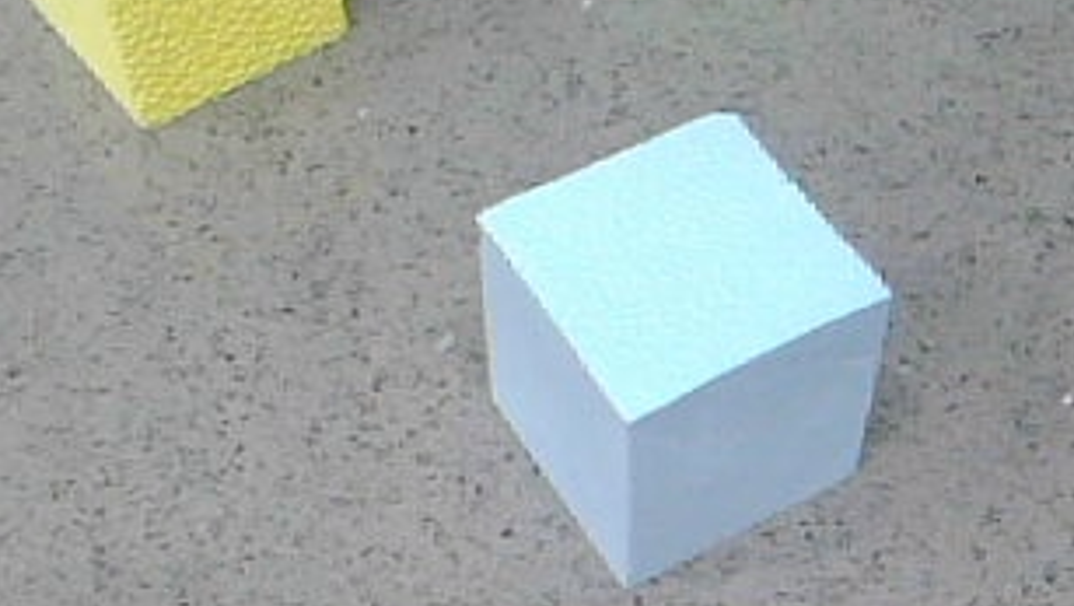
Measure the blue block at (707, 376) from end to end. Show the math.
True size: about 8.1 cm
Edge pixels: (597, 161), (777, 510)
Apparent size = sqrt((777 - 597)^2 + (510 - 161)^2) = 393 px
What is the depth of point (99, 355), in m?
0.388
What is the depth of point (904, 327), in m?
0.399
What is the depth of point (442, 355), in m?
0.391
